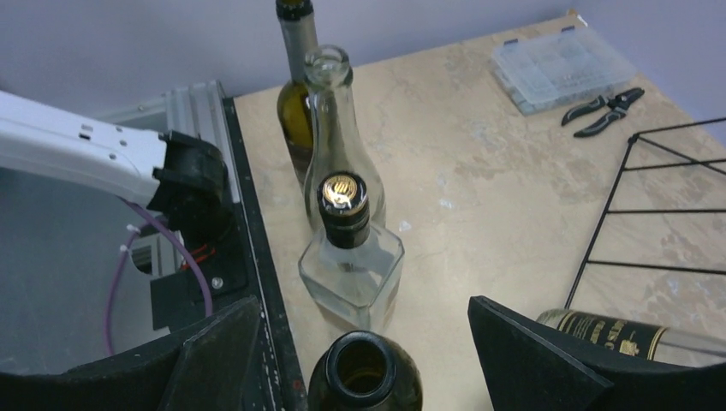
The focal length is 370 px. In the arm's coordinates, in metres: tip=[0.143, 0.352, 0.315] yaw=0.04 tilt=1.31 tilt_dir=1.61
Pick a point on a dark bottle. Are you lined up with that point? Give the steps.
Dark bottle: pixel (366, 378)
Spot straight below the gripper: (371, 395)
Gap right in the image ≈ 0.000 m
Gap up in the image ≈ -0.023 m, after correcting for the viewing angle (in raw pixels, the point is above the landing spot)
Image right, in the arm's axes = (cos(yaw), sin(yaw)) = (cos(0.04), sin(0.04)) = (0.999, 0.040)
Image up, in the arm's axes = (-sin(yaw), cos(yaw)) = (-0.040, 0.999)
Move = gap right × image right + gap up × image up = 0.000 × (0.999, 0.040) + (-0.023) × (-0.040, 0.999) = (0.001, -0.023) m
Goal = tip + move = (0.143, 0.352) + (0.001, -0.023) = (0.144, 0.329) m
Length of the move = √(0.001² + (-0.023)²) = 0.023 m
Lined up (within 0.02 m)? 0.023 ≥ 0.02, so no
